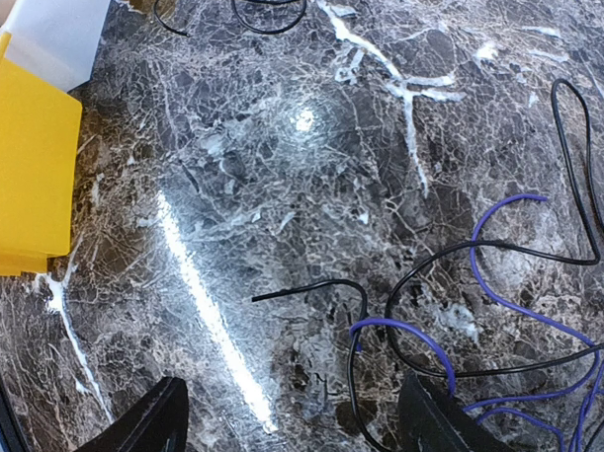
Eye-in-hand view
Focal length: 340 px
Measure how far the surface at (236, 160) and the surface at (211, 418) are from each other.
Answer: around 118 millimetres
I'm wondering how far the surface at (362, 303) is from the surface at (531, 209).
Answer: around 79 millimetres
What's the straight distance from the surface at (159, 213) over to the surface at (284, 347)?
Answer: around 86 millimetres
